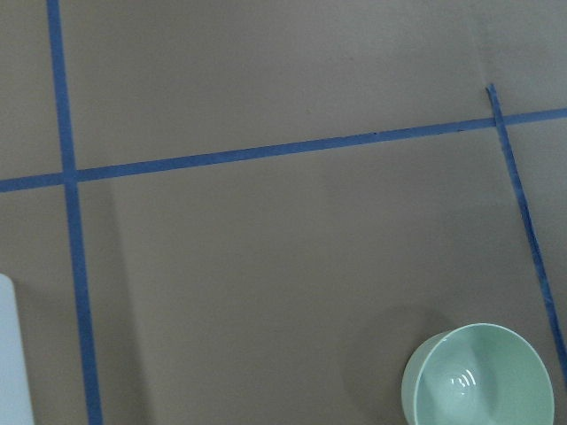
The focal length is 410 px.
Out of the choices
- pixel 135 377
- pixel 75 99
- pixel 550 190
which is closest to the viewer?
pixel 135 377

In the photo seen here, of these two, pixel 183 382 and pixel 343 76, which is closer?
pixel 183 382

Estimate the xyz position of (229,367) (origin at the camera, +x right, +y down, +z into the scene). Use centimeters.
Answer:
(-4.2, 11.9, 32.2)

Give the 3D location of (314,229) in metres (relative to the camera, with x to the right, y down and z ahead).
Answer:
(0.026, 0.013, 0.354)

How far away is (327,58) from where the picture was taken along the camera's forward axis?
38.5 centimetres

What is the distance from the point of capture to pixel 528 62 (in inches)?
16.83

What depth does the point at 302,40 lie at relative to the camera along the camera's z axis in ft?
1.26

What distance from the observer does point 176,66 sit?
0.36 m

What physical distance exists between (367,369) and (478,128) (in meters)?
0.25

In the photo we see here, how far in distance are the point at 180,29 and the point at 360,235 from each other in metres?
0.24

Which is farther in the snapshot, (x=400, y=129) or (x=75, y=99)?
(x=400, y=129)

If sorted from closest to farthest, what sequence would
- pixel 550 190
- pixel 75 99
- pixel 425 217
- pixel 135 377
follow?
pixel 135 377 → pixel 75 99 → pixel 425 217 → pixel 550 190

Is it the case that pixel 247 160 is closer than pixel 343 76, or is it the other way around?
pixel 247 160

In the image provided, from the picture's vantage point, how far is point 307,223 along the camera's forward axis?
354 mm

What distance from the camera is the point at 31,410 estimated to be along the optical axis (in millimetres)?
291

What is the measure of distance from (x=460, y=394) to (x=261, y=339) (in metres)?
0.18

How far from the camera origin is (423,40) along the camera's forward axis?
1.341ft

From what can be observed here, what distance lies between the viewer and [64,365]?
11.83 inches

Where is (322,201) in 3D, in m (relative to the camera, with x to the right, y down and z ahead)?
(0.033, -0.012, 0.360)

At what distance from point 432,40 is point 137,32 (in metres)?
0.28

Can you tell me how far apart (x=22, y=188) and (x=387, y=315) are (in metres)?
0.31

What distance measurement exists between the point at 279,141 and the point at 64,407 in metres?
0.26

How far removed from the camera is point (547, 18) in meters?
0.44
